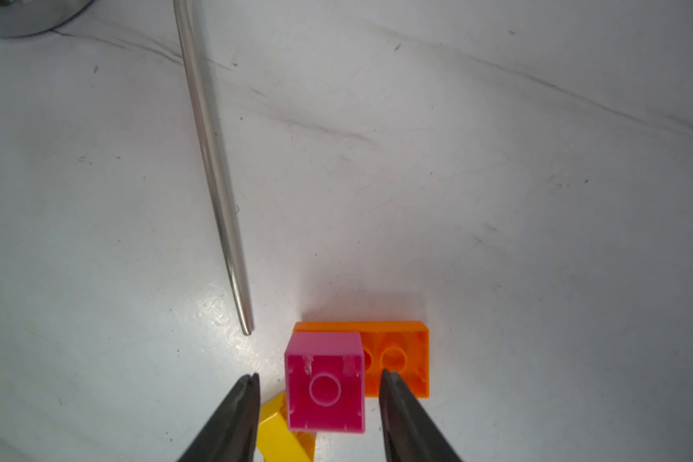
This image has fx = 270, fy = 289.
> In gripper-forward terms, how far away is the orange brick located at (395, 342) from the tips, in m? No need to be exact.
0.03
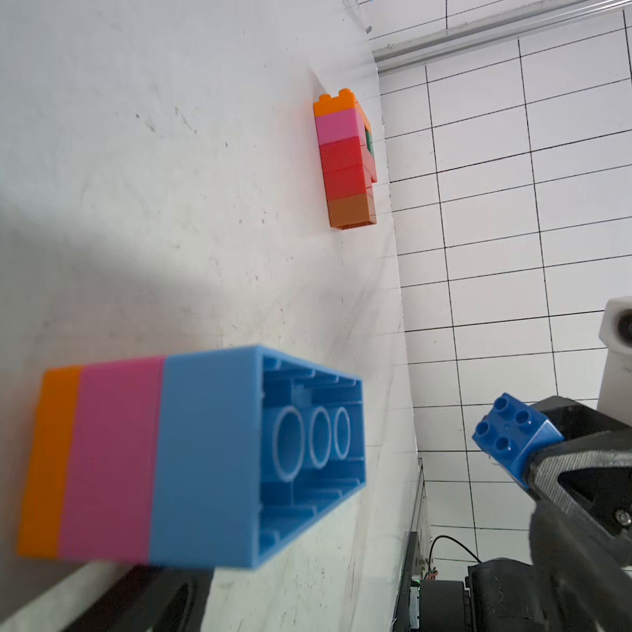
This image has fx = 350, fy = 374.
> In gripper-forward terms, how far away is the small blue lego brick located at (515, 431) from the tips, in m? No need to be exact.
0.08
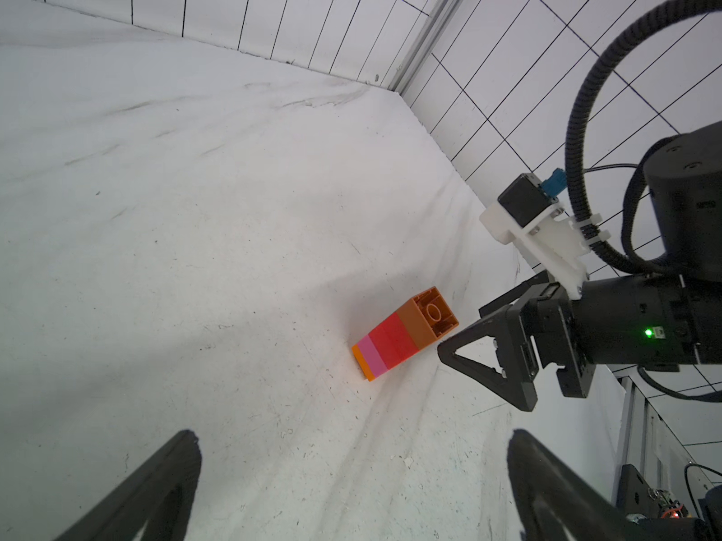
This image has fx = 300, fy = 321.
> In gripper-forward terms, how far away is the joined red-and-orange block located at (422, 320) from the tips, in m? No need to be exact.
0.11
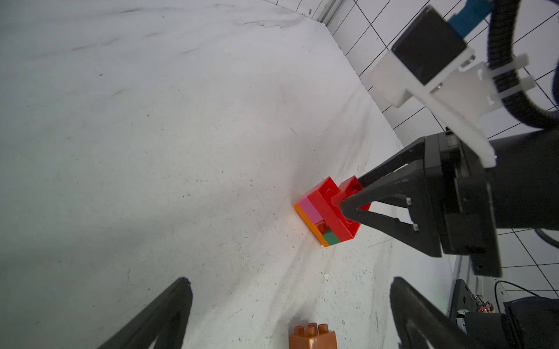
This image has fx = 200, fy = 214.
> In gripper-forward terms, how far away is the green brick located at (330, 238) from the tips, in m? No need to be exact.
0.11
